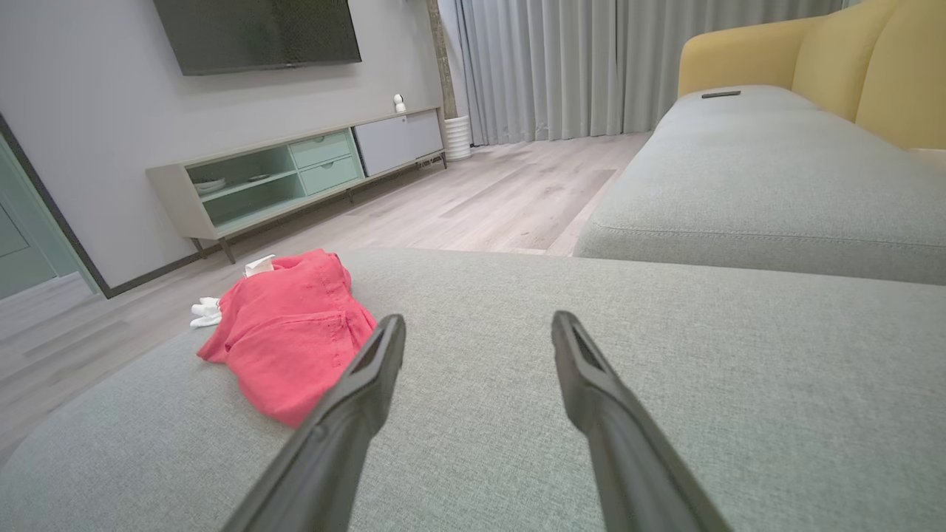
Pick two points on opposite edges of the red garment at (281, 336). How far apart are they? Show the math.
True size ≈ 13.3 cm
Endpoints: (239, 384), (342, 267)
Size in pixels = √((342 − 239)² + (384 − 267)²) = 156 px
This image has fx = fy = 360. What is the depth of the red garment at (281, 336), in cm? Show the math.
Distance from the camera = focal length × true size ÷ size in pixels = 360 × 13.3 ÷ 156 = 30.7 cm
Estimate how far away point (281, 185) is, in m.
2.102
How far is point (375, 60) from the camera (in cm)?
279.0
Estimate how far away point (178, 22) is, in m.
1.685
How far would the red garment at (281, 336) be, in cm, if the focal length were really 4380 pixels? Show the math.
Distance from the camera = focal length × true size ÷ size in pixels = 4380 × 13.3 ÷ 156 = 373.4 cm
